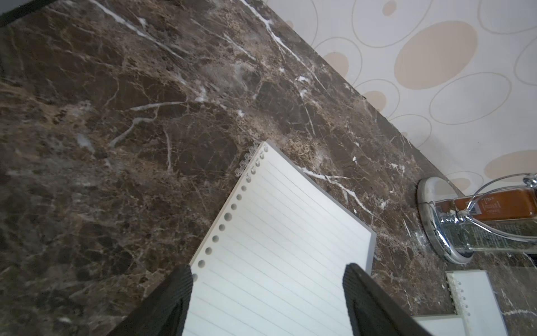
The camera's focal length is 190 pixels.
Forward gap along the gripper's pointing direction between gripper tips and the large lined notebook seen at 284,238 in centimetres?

About 7.5 centimetres.

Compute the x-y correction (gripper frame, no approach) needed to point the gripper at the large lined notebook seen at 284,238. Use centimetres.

It's 1.8 centimetres right and 5.5 centimetres down in the gripper's frame.

